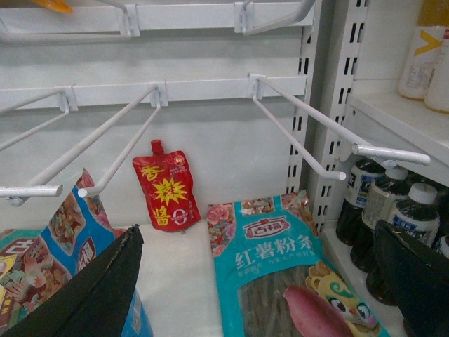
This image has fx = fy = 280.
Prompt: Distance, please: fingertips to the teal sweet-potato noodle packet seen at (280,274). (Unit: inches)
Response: About 12.5 inches straight-line.

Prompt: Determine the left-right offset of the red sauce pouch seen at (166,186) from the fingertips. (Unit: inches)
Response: 4.9 inches left or so.

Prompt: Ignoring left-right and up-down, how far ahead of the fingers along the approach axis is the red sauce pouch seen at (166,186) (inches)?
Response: Approx. 13.9 inches.

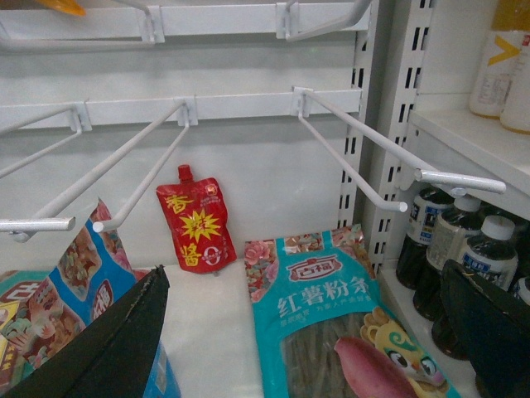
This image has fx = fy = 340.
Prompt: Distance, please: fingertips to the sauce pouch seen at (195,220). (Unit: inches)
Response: About 16.8 inches straight-line.

